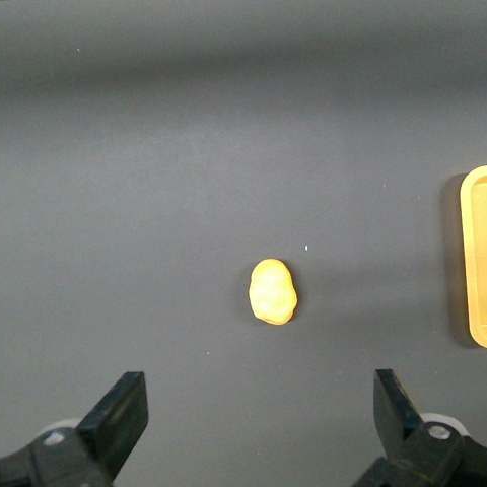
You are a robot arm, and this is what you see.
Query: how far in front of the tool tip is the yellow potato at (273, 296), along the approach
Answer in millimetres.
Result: Roughly 374 mm
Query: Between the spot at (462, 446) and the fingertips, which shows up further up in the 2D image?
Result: The fingertips
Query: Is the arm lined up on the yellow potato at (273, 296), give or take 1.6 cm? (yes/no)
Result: No
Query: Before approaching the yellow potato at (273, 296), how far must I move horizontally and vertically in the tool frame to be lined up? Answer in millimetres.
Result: Left 8 mm, then down 38 mm
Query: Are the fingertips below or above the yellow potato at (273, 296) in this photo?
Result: Below
